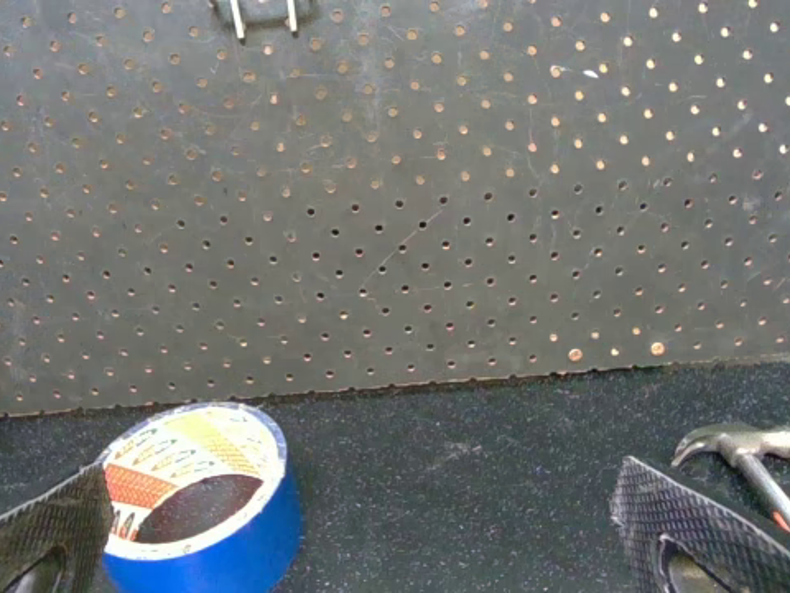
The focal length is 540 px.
If a flashlight at the hammer located at x=752, y=448 were aimed straight at the blue tape roll located at x=195, y=493, which way across the photo would its beam point, left or right? Answer: left
Say someone nudges the hammer located at x=752, y=448 straight toward the middle of the picture. Would it slide right or left? Answer: left
